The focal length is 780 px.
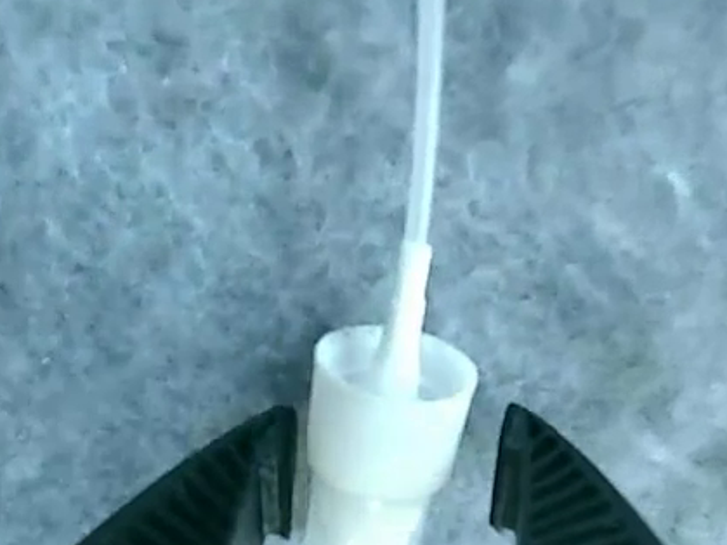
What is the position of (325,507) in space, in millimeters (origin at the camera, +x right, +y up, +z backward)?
(-6, -34, -112)

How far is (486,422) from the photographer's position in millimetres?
125

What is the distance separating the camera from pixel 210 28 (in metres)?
0.103

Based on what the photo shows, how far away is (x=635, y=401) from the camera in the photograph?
0.126m

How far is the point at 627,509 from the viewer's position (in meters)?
0.100

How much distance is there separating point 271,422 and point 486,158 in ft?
0.163

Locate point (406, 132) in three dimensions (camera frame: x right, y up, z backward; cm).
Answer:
(0.6, 2.0, -11.0)

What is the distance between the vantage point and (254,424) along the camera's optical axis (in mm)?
116

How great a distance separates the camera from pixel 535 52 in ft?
0.354

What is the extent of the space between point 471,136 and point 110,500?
7.9 centimetres

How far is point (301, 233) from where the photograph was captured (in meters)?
0.113

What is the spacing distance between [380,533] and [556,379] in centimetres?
3.7

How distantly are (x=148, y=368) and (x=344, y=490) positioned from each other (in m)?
0.035

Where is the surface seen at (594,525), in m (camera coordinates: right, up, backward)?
(0.029, -0.032, -0.098)

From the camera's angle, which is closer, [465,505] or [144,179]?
[144,179]

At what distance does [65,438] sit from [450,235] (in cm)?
6.6

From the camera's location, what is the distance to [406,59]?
4.20 inches

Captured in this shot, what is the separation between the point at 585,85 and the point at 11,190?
8.1cm

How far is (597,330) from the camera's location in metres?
0.122
